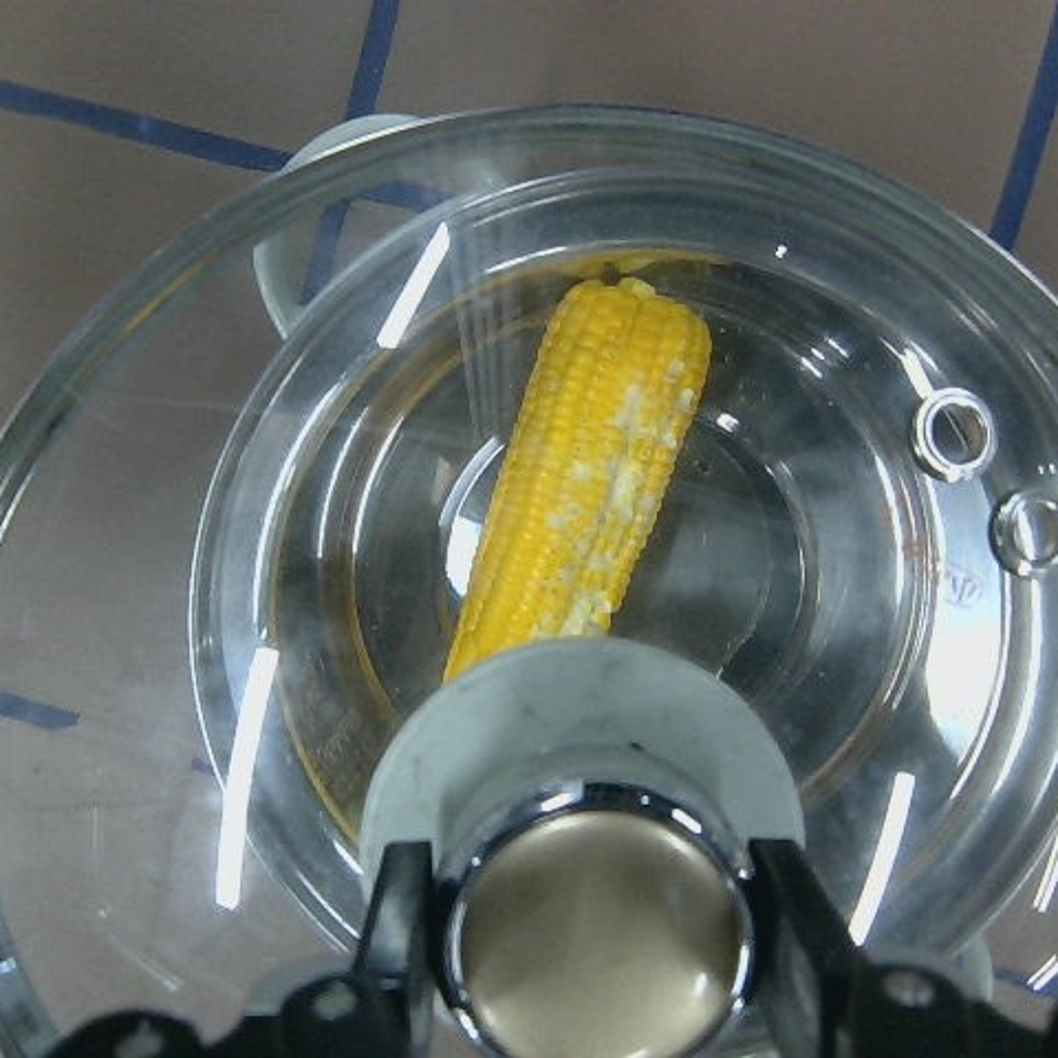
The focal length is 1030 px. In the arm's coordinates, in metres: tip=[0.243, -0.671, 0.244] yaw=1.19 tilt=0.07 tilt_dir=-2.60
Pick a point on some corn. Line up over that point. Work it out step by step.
Corn: pixel (585, 483)
Going straight down, the gripper lands at: (589, 898)
Error right in the image ≈ 0.002 m
Error up in the image ≈ 0.061 m
Image right, in the arm's axes = (cos(yaw), sin(yaw)) = (cos(1.19), sin(1.19)) = (0.372, 0.928)
Image up, in the arm's axes = (-sin(yaw), cos(yaw)) = (-0.928, 0.372)
Move = error right × image right + error up × image up = 0.002 × (0.372, 0.928) + 0.061 × (-0.928, 0.372) = (-0.056, 0.025) m
Target = tip + move = (0.243, -0.671) + (-0.056, 0.025) = (0.187, -0.646) m
Length of the move = √((-0.056)² + 0.025²) = 0.061 m
Already lined up (within 0.02 m)? 0.061 ≥ 0.02, so no
